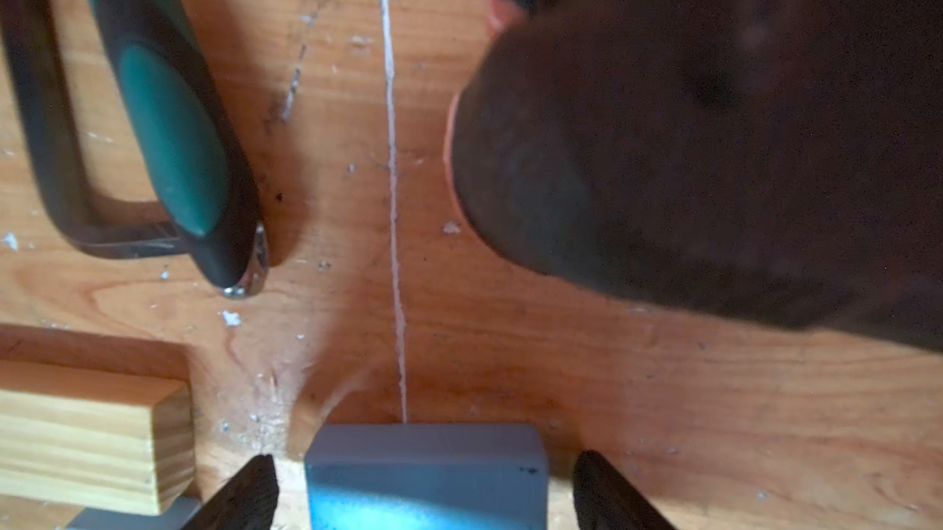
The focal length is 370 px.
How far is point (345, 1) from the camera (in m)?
0.083
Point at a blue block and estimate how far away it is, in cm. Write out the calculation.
Location: (423, 497)
Endpoints: (308, 498), (547, 498)
Size in the image = 547 - 308 = 239 px
Physical size: about 5.6 cm
Depth = focal length * physical size / size in the image = 370 * 5.6 / 239 = 8.7 cm
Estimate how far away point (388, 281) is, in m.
0.093
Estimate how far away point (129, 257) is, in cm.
9.1
